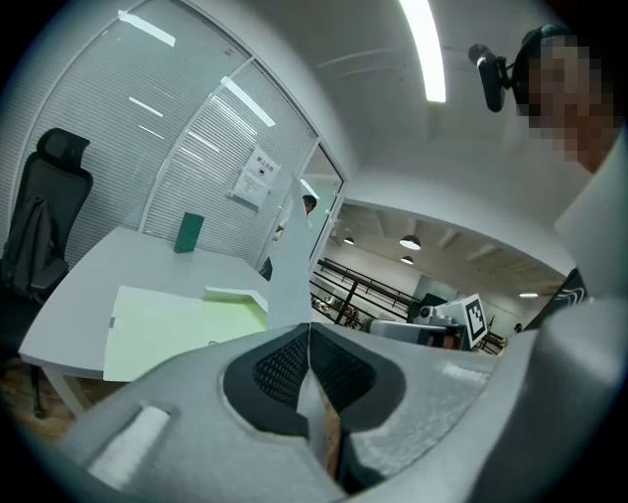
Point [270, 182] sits 131 cm from the camera.
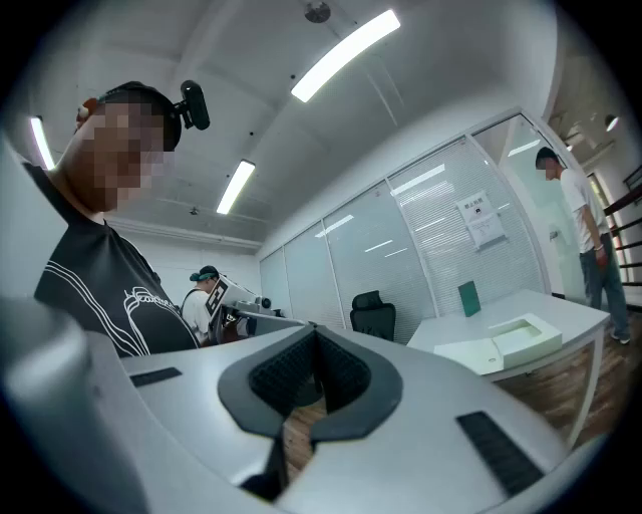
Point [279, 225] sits 309 cm from the camera.
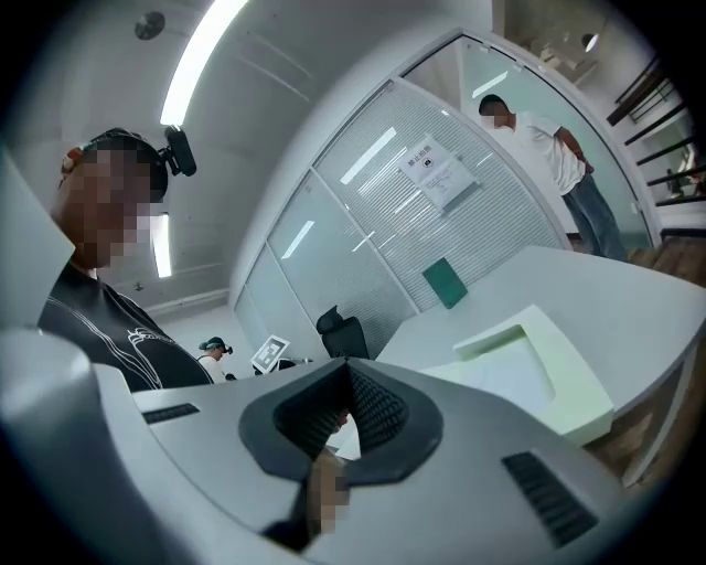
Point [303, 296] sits 178 cm from the camera.
